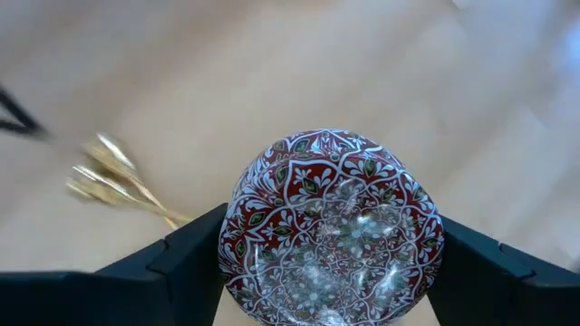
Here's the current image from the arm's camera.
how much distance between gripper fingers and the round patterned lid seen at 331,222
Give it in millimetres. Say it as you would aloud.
thirty-one millimetres
